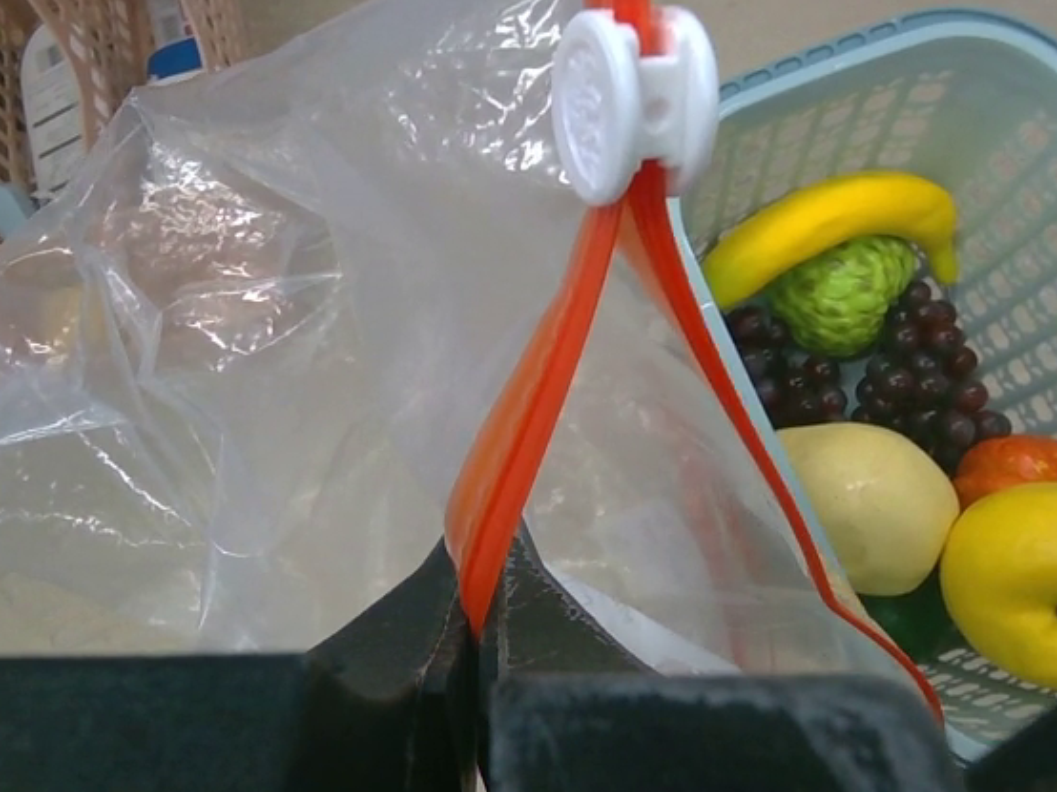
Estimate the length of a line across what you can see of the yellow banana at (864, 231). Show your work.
Physical size: about 12.8 cm
Endpoints: (716, 247), (955, 222)
Size in pixels = sqrt((955 - 716)^2 + (247 - 222)^2) = 240 px
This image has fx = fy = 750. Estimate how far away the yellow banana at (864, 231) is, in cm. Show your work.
Distance = focal length * physical size / size in pixels = 750 * 12.8 / 240 = 40.0 cm
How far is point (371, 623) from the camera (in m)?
0.087
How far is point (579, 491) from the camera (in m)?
0.170
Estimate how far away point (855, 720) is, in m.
0.031
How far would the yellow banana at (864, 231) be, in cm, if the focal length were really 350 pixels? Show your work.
Distance = focal length * physical size / size in pixels = 350 * 12.8 / 240 = 18.7 cm
